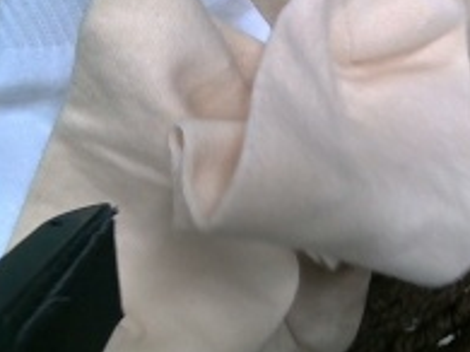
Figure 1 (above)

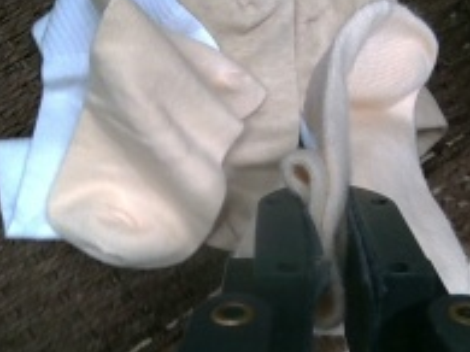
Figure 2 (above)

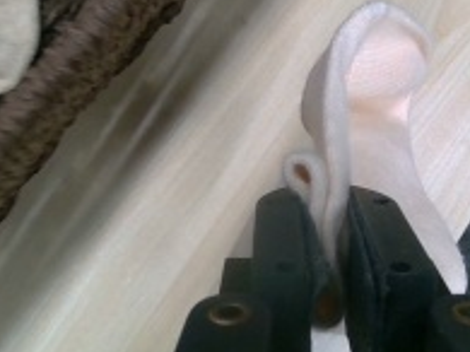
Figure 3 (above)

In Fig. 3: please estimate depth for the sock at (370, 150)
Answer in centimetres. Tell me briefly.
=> Its depth is about 14.9 cm.
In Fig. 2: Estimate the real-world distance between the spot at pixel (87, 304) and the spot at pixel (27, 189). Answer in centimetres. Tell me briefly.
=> Best guess: 6.8 cm.
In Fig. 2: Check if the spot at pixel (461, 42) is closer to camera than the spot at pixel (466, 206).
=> nope
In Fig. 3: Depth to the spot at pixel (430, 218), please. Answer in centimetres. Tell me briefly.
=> Depth: 13.5 cm.
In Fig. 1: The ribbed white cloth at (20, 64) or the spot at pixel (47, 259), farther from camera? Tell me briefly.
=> It's the ribbed white cloth at (20, 64).
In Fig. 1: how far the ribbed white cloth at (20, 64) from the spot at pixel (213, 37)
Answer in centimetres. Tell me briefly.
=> Approximately 6.1 cm.
